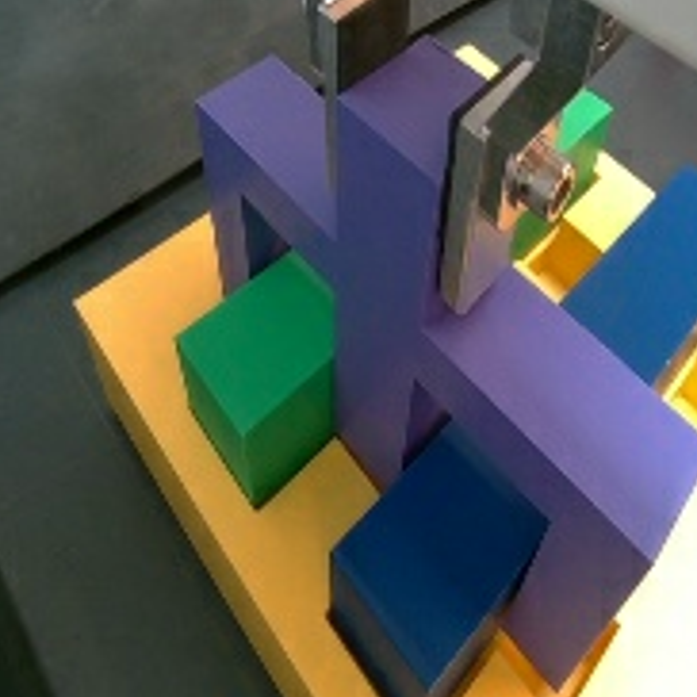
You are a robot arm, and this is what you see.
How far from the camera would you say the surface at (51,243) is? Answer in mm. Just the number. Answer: 305
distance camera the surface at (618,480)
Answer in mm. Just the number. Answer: 126
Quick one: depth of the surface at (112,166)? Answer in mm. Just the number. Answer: 317
